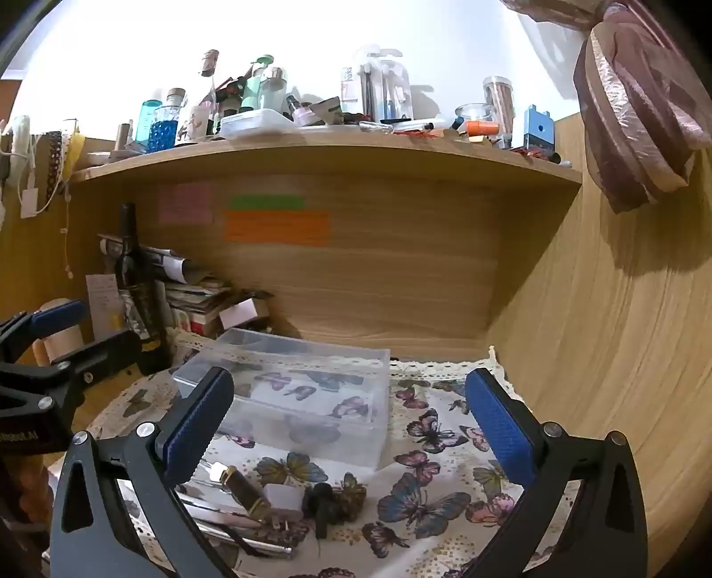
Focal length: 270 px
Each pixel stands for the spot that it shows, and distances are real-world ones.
est. distance the spot at pixel (439, 225) to the spot at pixel (248, 128):
354mm
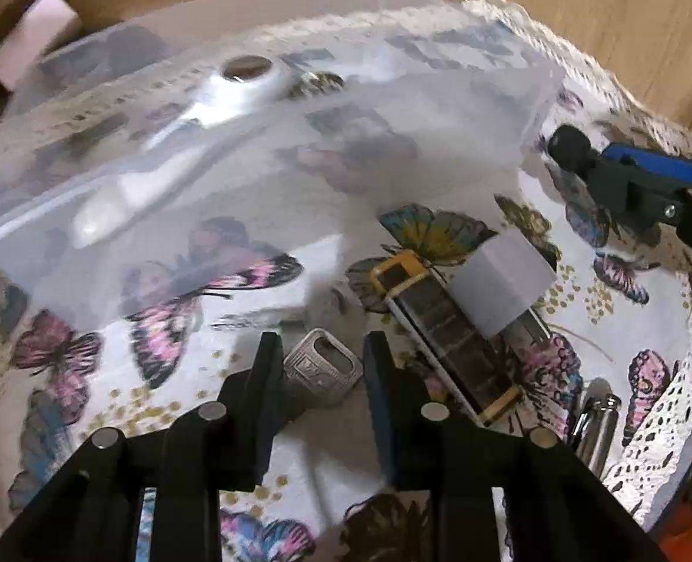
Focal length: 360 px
est. distance the spot at pixel (554, 12) to the spot at pixel (517, 181):
261mm
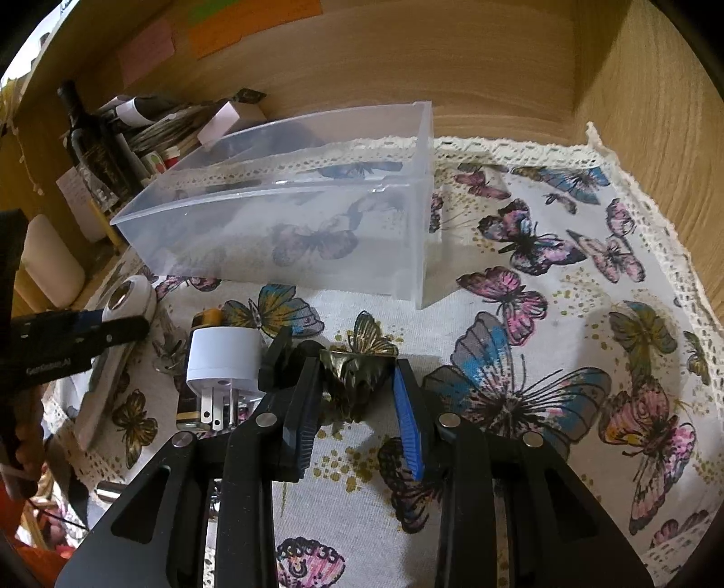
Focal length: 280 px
est. distance the spot at pixel (422, 234) to the spot at pixel (378, 291):
50mm
